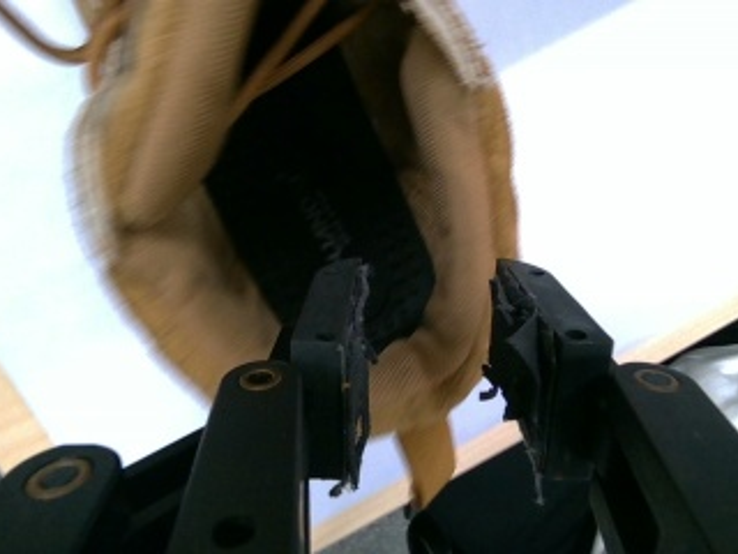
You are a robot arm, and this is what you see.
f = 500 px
Which has more distance from the camera: the spot at (x=649, y=388) or the spot at (x=531, y=84)? Reply in plain English.
Out of the spot at (x=531, y=84) and the spot at (x=649, y=388), the one further from the camera is the spot at (x=531, y=84).

Can you tell how far the spot at (x=8, y=421) is from the camera? Reply in plain English.
The spot at (x=8, y=421) sits 0.272 metres from the camera.

What's the z-distance of the spot at (x=723, y=91) from the camera? Reply in plain English.
The estimated depth of the spot at (x=723, y=91) from the camera is 0.252 metres.

Please tell me the depth of the spot at (x=672, y=280) as seen from the camera. Reply in plain English.
The spot at (x=672, y=280) is at a depth of 0.265 metres.

Measure how far the spot at (x=8, y=421) and the spot at (x=672, y=280) are from each other. Reply in plain English.
The distance separating the spot at (x=8, y=421) and the spot at (x=672, y=280) is roughly 0.365 metres.

